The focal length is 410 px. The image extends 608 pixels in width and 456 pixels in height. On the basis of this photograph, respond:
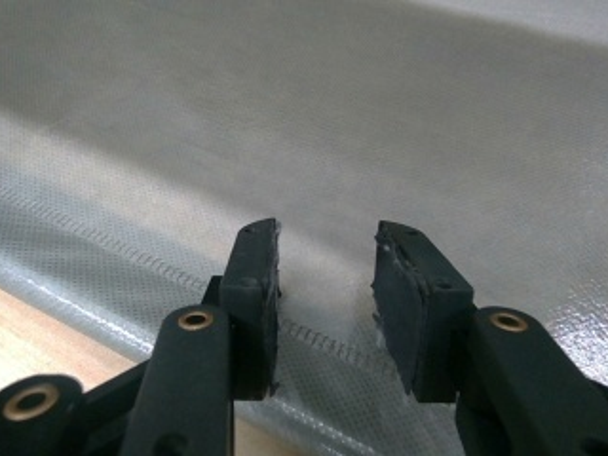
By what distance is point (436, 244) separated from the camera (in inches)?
4.48

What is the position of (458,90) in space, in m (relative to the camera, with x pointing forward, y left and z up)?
(0.175, -0.065, 0.058)

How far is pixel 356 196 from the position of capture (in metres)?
0.13

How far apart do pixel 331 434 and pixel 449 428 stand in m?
0.02

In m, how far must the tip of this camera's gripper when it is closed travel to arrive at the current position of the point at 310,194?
0.02

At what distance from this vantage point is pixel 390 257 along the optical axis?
88 mm

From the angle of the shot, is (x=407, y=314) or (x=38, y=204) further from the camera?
(x=38, y=204)

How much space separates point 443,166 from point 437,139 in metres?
0.02

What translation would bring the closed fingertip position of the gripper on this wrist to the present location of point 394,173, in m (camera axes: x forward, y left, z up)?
(0.024, -0.025, 0.024)

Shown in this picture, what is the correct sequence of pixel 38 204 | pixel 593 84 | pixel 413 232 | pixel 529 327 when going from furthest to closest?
pixel 593 84, pixel 38 204, pixel 413 232, pixel 529 327

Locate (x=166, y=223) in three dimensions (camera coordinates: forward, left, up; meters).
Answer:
(0.117, 0.040, 0.001)

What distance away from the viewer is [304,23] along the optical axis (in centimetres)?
19.7

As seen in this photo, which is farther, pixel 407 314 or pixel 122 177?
pixel 122 177

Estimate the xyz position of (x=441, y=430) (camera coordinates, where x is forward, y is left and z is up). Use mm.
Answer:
(85, -28, -41)

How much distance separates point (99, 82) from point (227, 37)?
0.199ft

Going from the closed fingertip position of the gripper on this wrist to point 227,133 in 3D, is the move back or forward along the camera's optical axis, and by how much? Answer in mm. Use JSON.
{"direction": "forward", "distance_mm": 37}

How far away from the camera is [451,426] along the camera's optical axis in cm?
8.5

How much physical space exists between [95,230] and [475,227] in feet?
0.35

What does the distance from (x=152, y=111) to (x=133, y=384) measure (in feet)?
0.40

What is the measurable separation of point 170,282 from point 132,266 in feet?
0.04

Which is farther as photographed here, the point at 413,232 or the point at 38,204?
the point at 38,204

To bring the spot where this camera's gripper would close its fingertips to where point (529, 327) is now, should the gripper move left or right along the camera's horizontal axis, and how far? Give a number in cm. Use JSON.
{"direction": "right", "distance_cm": 3.1}

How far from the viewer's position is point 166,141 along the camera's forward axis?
0.14 meters

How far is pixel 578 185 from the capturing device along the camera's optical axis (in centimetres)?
14.5

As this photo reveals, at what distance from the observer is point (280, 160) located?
0.460 ft

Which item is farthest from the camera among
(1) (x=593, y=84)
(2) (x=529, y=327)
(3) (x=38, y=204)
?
(1) (x=593, y=84)

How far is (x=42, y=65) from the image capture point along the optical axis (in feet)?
0.57
